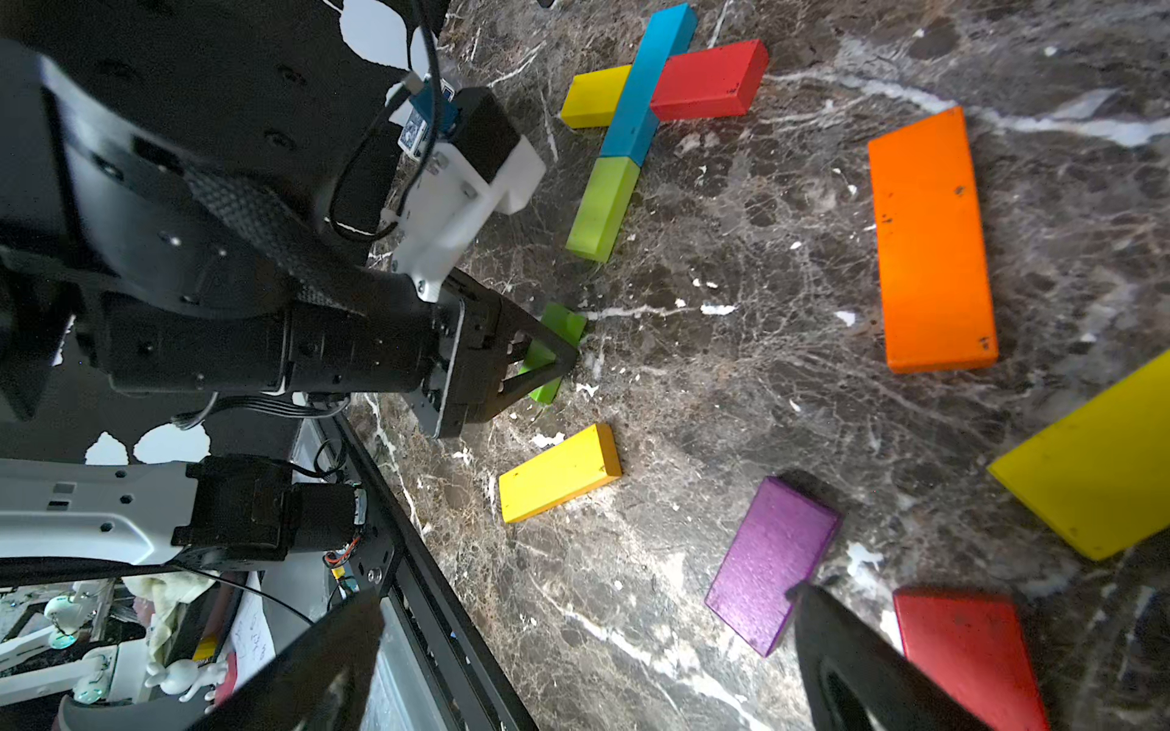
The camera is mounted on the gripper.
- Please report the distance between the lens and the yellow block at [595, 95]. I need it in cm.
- 29.1 cm
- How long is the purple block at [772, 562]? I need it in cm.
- 6.7 cm
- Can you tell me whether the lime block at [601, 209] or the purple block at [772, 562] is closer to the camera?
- The purple block
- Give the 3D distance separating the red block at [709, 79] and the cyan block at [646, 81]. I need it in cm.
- 4.9 cm
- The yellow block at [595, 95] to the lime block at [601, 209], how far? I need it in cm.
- 8.9 cm
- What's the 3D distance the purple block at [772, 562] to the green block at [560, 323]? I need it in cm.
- 17.1 cm
